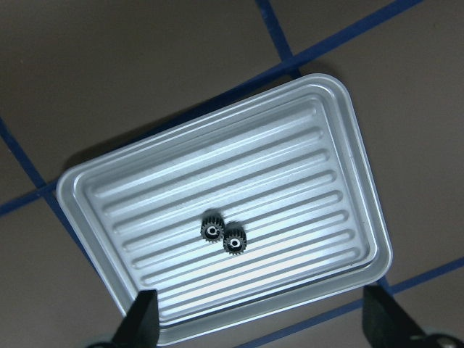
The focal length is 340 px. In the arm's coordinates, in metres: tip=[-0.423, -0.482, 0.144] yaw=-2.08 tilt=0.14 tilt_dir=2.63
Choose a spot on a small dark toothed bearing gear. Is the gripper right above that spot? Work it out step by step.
Small dark toothed bearing gear: pixel (234, 235)
Where the gripper would land: (246, 197)
Error right in the picture ≈ -0.011 m
Error up in the picture ≈ -0.031 m
Picture right, in the arm's axes = (cos(yaw), sin(yaw)) = (cos(-2.08), sin(-2.08)) = (-0.487, -0.873)
Picture up, in the arm's axes = (-sin(yaw), cos(yaw)) = (0.873, -0.487)
Move = error right × picture right + error up × picture up = -0.011 × (-0.487, -0.873) + (-0.031) × (0.873, -0.487) = (-0.022, 0.025) m
New position = tip + move = (-0.423, -0.482) + (-0.022, 0.025) = (-0.445, -0.457) m
Distance to move = √((-0.022)² + 0.025²) = 0.033 m
Lined up (within 0.02 m)? 0.033 ≥ 0.02, so no
